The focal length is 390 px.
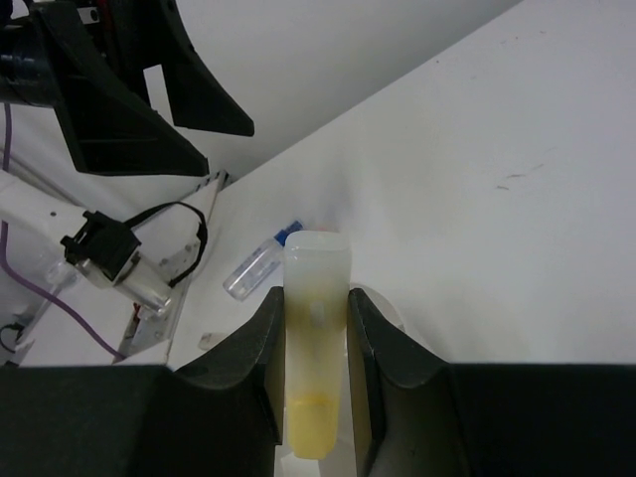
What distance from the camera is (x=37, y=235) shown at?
1.657 feet

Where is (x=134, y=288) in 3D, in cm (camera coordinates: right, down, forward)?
(-28.3, 6.7, 57.7)

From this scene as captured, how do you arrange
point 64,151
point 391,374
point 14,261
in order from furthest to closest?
point 14,261 → point 64,151 → point 391,374

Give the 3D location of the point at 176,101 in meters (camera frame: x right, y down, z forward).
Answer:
(-0.126, -0.120, 0.328)

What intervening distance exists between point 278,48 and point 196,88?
45.5cm

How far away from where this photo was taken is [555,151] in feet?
1.208

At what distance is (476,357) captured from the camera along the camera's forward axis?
287mm

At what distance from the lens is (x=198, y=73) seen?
309 millimetres

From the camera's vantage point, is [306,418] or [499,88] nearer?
[306,418]

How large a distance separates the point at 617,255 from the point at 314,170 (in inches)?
17.14

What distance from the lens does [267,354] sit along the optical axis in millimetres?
88

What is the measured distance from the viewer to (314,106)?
783mm

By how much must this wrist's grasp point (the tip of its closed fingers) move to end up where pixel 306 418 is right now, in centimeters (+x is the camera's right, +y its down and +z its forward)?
(-0.5, 5.3, 1.7)

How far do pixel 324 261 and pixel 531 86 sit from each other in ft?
1.436

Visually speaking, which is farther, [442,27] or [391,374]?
[442,27]

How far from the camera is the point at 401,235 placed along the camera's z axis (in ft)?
1.365

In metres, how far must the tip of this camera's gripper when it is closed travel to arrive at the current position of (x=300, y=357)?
0.024

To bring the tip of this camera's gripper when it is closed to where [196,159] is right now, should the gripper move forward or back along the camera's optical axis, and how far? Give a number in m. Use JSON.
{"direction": "forward", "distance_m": 0.108}

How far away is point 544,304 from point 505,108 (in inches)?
10.43

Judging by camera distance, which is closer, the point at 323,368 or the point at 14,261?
the point at 323,368

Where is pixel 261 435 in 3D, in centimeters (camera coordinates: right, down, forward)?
(-1.3, 3.9, 7.8)

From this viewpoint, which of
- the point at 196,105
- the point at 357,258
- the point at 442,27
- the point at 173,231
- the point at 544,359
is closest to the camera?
the point at 544,359

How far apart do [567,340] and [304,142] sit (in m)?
0.556

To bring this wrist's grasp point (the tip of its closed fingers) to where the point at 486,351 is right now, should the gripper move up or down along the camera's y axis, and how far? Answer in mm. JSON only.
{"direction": "down", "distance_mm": 58}

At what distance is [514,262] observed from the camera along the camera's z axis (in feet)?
1.047

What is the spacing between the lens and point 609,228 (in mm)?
291

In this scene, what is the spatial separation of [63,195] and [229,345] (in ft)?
3.379
